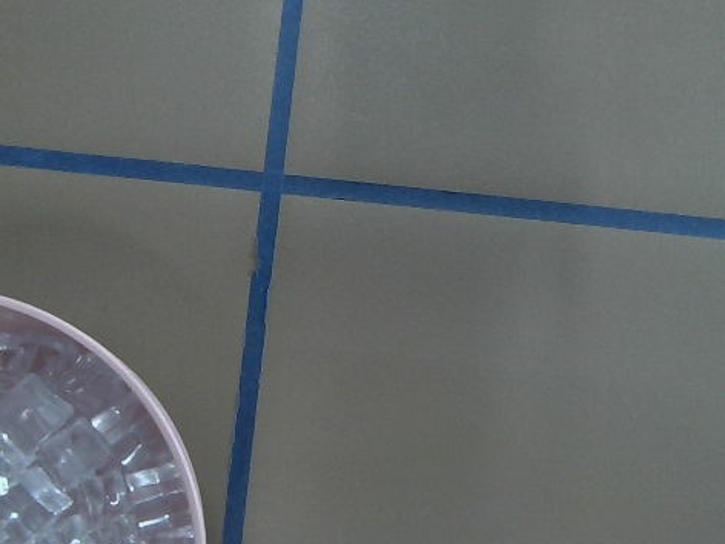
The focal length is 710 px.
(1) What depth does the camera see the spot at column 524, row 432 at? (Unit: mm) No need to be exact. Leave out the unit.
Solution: 348
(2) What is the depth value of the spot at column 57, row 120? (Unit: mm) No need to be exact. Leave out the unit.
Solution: 357
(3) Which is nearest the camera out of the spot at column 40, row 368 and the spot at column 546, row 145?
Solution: spot at column 40, row 368
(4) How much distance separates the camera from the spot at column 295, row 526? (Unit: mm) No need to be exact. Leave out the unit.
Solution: 340
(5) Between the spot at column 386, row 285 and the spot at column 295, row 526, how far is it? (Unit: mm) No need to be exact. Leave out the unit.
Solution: 126
